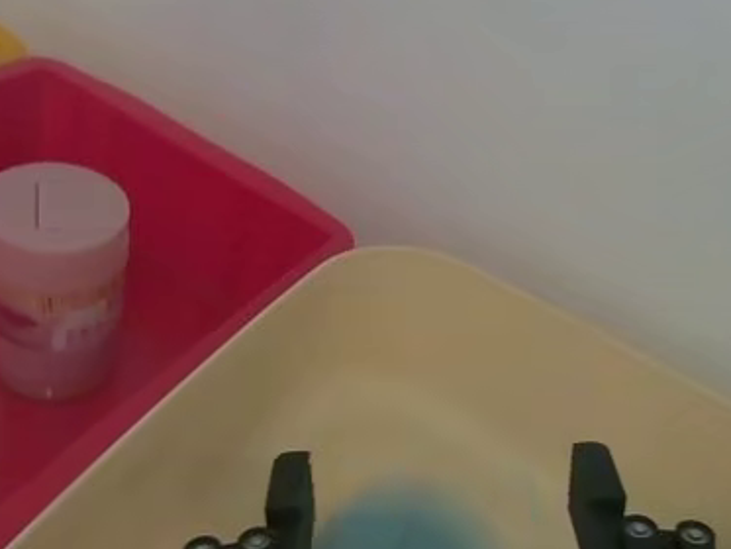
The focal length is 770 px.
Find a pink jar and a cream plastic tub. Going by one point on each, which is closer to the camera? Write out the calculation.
Pink jar: at (49, 218), depth ≈ 25.3 cm
Cream plastic tub: at (398, 365), depth ≈ 34.0 cm
Compare the depths: 25.3 < 34.0
Closer: pink jar
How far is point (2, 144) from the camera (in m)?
0.34
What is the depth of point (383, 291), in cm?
31.6
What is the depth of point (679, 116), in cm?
31.1
